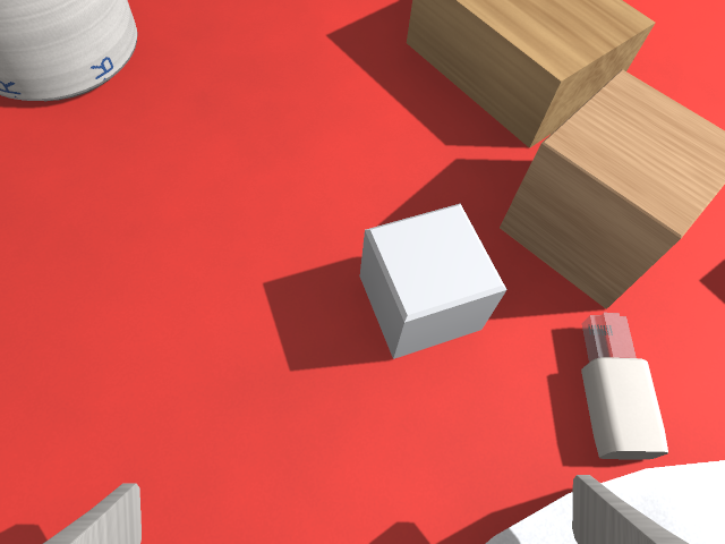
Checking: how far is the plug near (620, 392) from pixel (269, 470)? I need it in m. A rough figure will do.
0.10 m
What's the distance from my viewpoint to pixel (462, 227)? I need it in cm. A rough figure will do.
16 cm
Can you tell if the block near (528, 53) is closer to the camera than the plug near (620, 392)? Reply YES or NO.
NO
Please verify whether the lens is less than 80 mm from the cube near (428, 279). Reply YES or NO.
NO
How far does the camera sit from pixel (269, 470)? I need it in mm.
153 mm
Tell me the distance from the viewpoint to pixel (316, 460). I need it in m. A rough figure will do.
0.16 m
